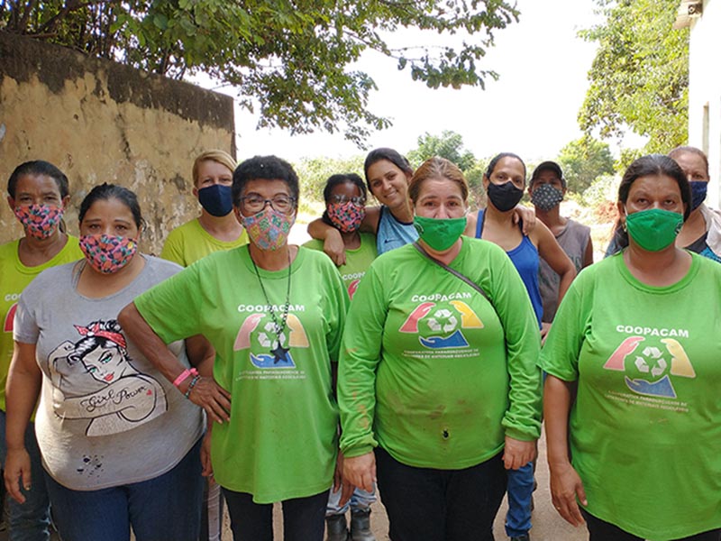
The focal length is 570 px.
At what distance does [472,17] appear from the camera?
543 cm

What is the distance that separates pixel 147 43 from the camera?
150 inches

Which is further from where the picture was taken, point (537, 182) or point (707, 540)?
point (537, 182)

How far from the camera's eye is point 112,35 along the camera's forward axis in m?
5.61

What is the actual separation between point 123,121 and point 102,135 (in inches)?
12.6

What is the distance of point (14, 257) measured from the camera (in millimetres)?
2820

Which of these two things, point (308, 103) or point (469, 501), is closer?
point (469, 501)

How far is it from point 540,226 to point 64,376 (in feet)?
8.00

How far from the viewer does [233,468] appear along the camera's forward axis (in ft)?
7.22

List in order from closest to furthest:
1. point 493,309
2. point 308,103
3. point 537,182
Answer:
point 493,309 < point 537,182 < point 308,103

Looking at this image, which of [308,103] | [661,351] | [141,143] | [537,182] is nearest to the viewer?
[661,351]

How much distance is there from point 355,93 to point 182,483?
6584mm

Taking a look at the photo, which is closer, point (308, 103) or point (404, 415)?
point (404, 415)

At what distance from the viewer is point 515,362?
2.19 metres

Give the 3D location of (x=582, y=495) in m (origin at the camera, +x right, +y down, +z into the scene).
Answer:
(0.79, 0.80, 2.04)

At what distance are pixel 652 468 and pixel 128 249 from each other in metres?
2.08

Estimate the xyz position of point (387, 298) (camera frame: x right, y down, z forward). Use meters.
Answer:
(0.11, 0.11, 2.22)

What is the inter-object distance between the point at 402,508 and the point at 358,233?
61.9 inches

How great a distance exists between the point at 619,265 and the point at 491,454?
0.85 metres

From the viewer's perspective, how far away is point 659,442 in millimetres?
1869

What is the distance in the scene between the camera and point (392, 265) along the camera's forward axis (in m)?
2.29

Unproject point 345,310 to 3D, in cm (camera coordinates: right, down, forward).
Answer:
(-6, 17, 239)

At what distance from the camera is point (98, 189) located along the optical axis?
2359 mm
